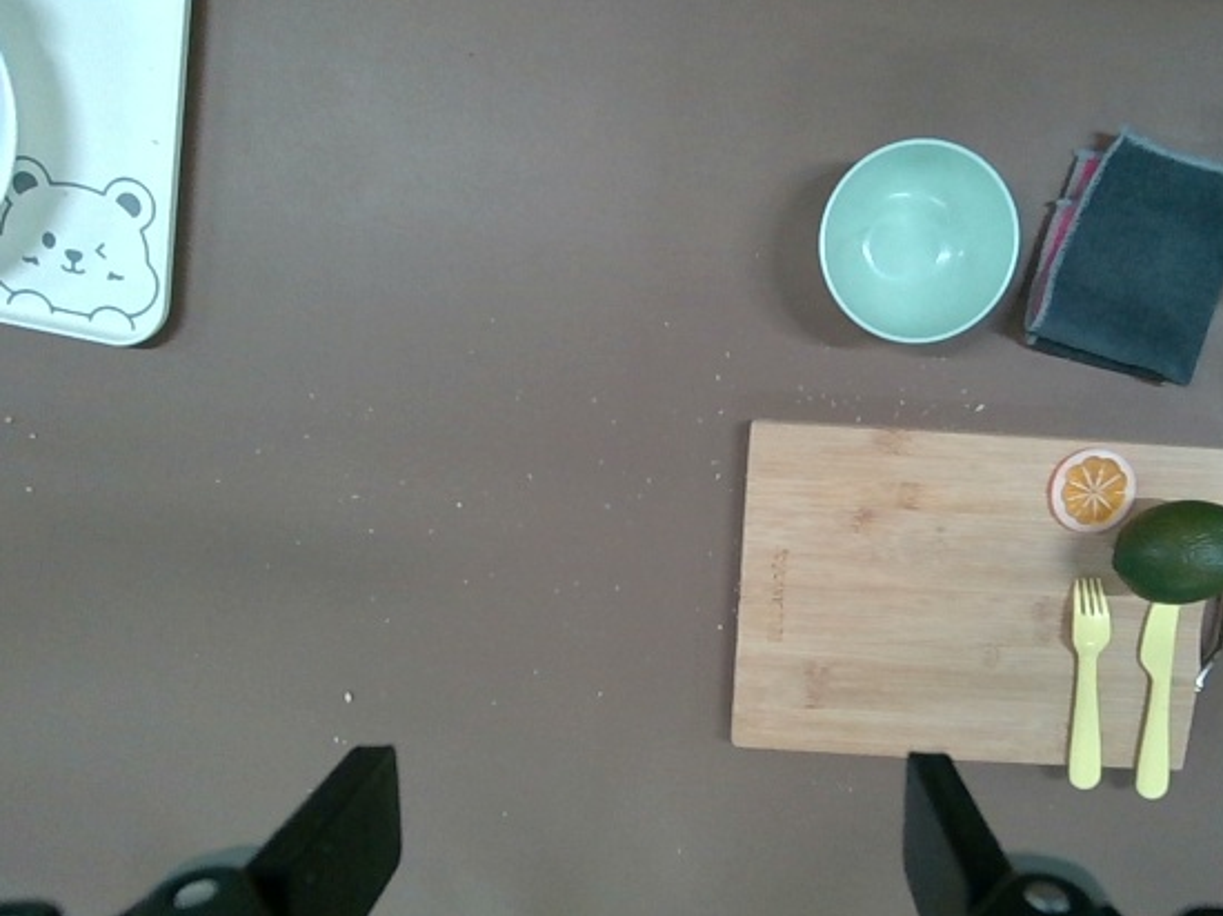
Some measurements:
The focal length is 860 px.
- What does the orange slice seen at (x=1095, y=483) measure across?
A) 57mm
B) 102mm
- A
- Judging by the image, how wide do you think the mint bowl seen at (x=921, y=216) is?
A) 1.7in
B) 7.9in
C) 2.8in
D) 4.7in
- D
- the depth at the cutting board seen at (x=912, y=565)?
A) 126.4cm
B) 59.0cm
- B
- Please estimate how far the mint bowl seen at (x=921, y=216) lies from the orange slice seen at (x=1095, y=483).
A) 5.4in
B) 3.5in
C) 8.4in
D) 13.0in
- C
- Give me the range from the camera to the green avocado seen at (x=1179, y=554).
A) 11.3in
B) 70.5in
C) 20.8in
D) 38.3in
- C
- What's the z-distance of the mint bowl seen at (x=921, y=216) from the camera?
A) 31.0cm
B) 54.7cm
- B
